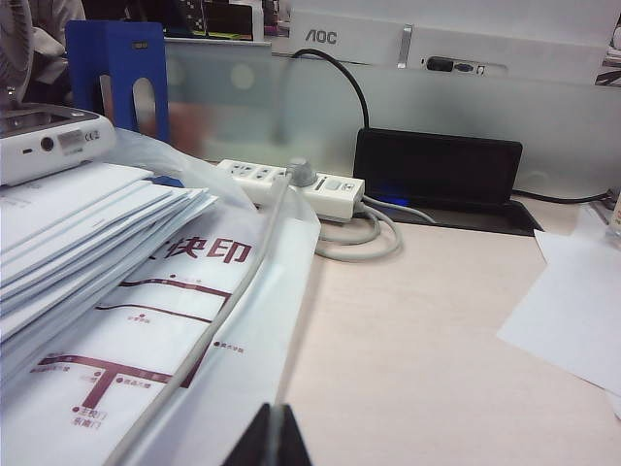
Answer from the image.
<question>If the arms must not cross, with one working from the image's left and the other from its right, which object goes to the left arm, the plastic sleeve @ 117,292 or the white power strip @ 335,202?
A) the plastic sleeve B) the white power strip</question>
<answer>A</answer>
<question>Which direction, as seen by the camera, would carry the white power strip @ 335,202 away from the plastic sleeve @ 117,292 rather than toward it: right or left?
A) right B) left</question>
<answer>A</answer>
